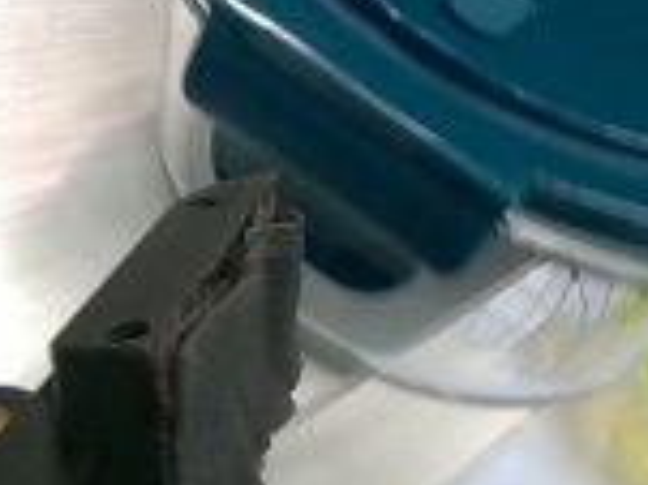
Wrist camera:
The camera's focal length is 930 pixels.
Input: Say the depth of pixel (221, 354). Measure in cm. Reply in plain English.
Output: That's 8.2 centimeters.
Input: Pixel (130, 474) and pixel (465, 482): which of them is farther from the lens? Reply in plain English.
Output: Pixel (465, 482) is deeper.
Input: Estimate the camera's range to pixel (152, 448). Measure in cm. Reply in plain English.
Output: That's 7.5 centimeters.
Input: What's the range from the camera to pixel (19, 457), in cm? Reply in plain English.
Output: It's roughly 6.7 centimeters from the lens.
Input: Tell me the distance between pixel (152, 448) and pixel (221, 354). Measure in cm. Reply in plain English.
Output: It comes to 1.0 centimeters.
